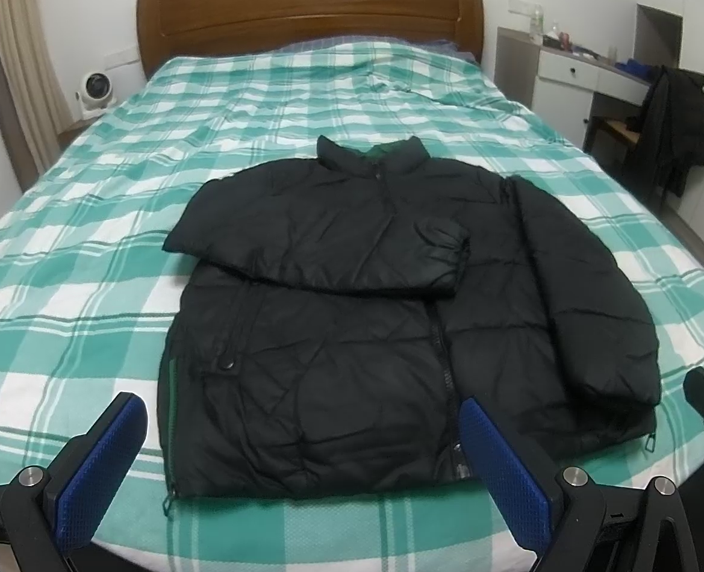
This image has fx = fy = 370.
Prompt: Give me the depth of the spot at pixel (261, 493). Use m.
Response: 0.250

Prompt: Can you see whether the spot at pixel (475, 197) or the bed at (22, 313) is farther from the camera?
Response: spot at pixel (475, 197)

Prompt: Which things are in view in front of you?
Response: Jacket, bed, plaid bedding, wooden headboard, desk, curtain, round white device

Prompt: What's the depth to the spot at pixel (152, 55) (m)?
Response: 1.473

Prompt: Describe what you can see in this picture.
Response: A dark puffy jacket lies on a bed with a green and white plaid cover, with one sleeve folded across its front and a desk in the background.

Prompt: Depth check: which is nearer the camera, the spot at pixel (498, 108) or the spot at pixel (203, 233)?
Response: spot at pixel (203, 233)

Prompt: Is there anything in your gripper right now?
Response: No, the blue-padded jaws are open and nothing is gripped between them.

